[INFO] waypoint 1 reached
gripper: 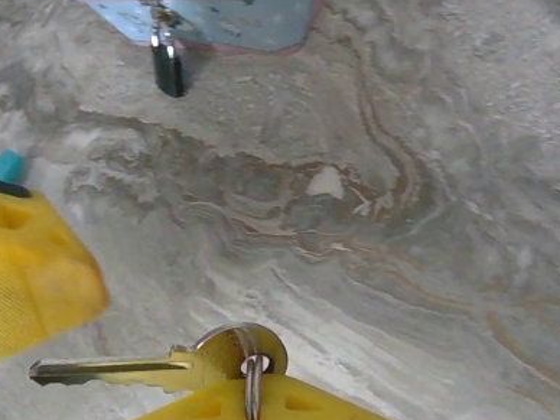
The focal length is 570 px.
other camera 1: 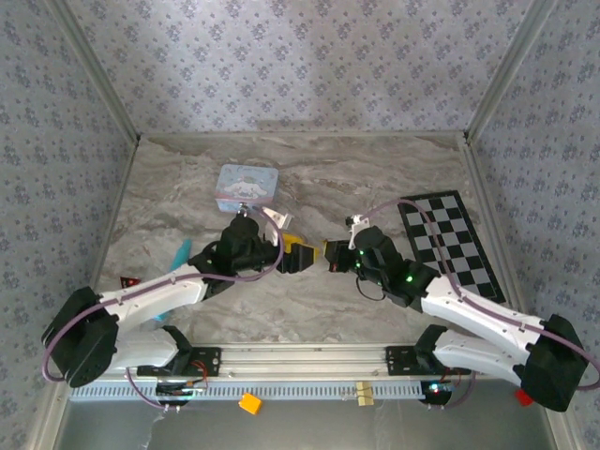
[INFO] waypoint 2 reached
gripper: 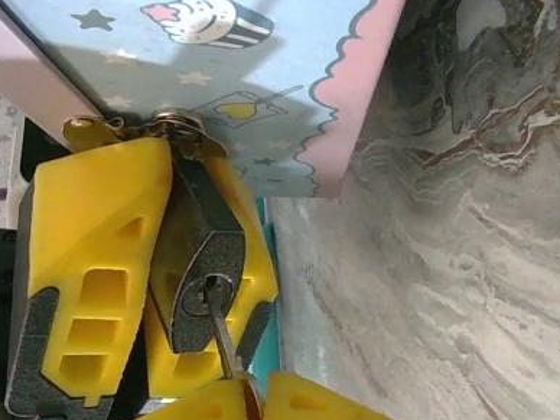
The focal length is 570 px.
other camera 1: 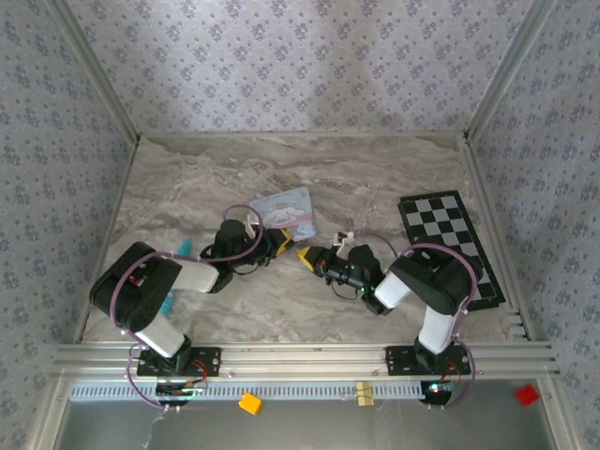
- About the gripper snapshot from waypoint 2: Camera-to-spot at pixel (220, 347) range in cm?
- roughly 10.0 cm
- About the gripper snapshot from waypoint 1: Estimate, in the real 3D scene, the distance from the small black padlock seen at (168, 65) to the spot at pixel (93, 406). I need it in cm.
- roughly 22.2 cm
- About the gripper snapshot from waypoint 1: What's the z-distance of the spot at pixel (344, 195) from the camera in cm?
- roughly 29.6 cm
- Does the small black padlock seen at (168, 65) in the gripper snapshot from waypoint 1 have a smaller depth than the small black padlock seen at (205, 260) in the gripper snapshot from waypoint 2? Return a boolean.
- false
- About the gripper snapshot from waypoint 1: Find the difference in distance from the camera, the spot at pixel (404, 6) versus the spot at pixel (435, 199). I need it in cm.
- roughly 5.0 cm
